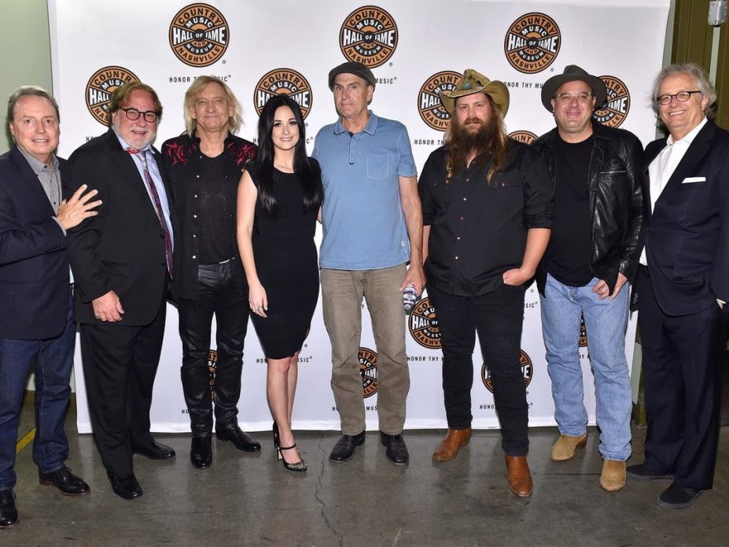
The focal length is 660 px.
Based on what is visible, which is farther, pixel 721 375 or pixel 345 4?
pixel 345 4

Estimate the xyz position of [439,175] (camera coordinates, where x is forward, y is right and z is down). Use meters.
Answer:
(3.46, 0.39, -0.51)

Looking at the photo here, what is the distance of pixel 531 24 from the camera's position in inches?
155

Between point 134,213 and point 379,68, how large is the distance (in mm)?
1699

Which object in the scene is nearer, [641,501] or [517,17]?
[641,501]

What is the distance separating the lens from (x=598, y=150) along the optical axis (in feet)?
11.0

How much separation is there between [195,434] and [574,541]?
2092 millimetres

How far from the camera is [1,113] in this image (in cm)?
438

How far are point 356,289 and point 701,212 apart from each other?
1.74 metres

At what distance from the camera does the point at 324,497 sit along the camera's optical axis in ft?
10.9

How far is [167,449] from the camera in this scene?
12.5ft

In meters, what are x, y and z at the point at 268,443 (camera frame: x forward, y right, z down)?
(3.99, -0.58, 1.02)

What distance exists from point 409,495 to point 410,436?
778mm

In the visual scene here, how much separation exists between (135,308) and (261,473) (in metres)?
1.14

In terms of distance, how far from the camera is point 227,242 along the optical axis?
11.5 ft

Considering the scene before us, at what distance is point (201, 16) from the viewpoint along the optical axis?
3.81m

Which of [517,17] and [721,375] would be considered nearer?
[721,375]

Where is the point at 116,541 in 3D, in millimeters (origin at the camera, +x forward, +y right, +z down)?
(2930, -1094, 1184)

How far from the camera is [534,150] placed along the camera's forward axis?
11.0ft

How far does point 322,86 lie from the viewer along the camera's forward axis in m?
3.92

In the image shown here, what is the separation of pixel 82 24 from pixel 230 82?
86 centimetres
